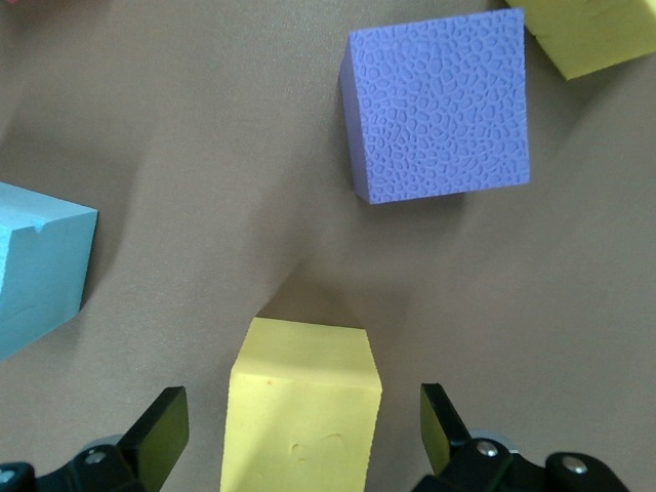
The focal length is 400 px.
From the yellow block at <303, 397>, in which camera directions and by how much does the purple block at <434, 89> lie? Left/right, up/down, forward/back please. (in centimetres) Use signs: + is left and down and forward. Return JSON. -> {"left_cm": -4.6, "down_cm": -11.4, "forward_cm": -1.8}
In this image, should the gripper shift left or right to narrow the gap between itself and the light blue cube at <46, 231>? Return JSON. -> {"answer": "left"}
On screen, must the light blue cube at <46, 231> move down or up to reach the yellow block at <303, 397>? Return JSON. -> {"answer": "down"}
